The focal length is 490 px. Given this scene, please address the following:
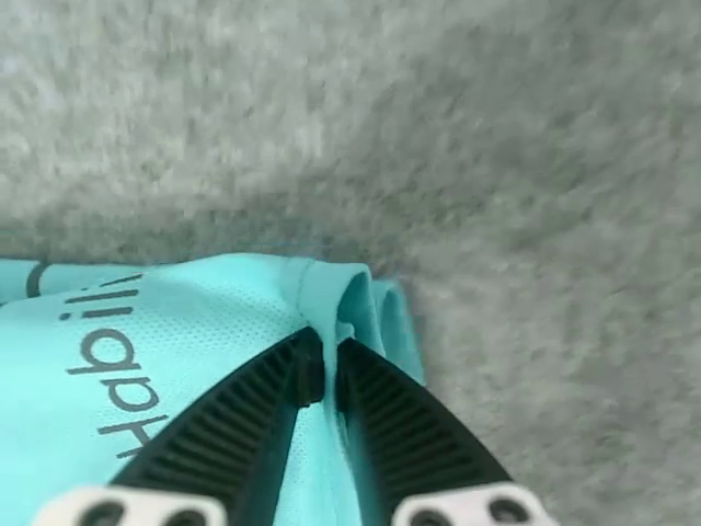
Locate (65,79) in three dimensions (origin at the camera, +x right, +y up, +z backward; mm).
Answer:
(-83, 52, -139)

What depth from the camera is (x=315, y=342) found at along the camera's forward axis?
126 millimetres

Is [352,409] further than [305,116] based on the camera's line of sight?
No

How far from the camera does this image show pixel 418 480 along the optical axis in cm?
8.2

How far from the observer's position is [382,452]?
89 mm

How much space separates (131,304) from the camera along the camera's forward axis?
0.438ft

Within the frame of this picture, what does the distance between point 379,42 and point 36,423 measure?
0.481 feet

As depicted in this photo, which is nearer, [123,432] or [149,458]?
[149,458]

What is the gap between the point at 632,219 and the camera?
14.7 centimetres

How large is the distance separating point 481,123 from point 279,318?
78 millimetres

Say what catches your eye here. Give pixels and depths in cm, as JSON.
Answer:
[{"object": "folded teal shirt", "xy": [164, 330], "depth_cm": 13.4}]

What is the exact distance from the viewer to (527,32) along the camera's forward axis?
13.2 centimetres

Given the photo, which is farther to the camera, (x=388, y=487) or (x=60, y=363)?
(x=60, y=363)

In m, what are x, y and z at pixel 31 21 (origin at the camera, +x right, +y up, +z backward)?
(-0.091, 0.067, -0.135)

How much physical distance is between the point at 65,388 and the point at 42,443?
0.023 m

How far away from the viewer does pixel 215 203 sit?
0.489 ft

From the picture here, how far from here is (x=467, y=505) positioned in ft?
0.242

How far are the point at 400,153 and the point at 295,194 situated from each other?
3.3 centimetres
